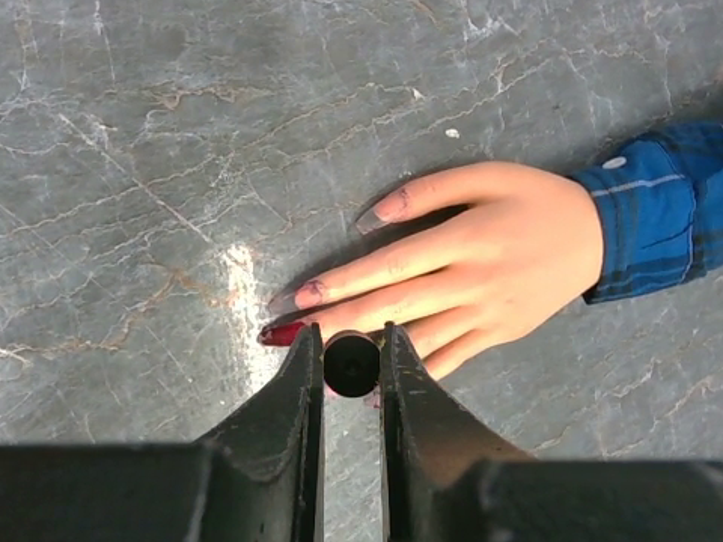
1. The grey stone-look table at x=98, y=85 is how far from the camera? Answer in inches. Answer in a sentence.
The depth of the grey stone-look table at x=98, y=85 is 8.6 in.
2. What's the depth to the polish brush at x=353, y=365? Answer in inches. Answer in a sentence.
Measured from the camera, the polish brush at x=353, y=365 is 6.1 in away.
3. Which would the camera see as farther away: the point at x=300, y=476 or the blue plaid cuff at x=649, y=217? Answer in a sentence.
Depth comparison of the point at x=300, y=476 and the blue plaid cuff at x=649, y=217: the farther is the blue plaid cuff at x=649, y=217.
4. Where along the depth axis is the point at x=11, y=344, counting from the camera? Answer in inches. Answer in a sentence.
In this image, the depth of the point at x=11, y=344 is roughly 8.4 in.
